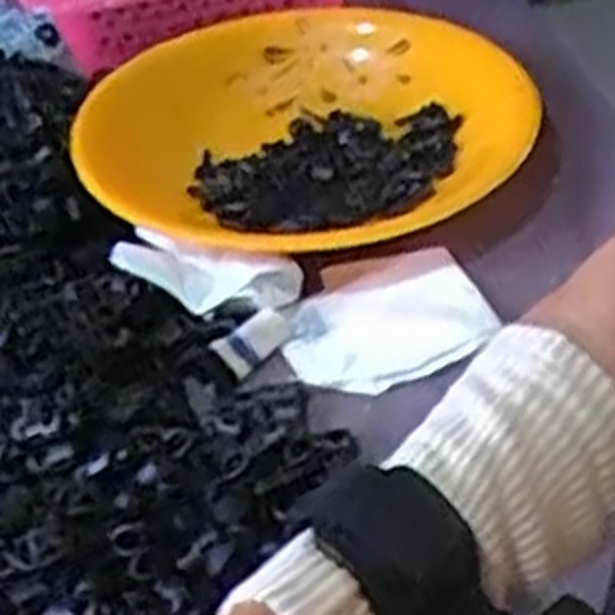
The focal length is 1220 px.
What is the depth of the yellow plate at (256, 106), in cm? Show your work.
Endpoints: (68, 150), (543, 111)
Physical size ~ 26.5 cm
Size in the image = sqrt((543 - 68)**2 + (150 - 111)**2) = 477 px
Distance from the camera = focal length * physical size / size in the image = 1220 * 26.5 / 477 = 67.8 cm
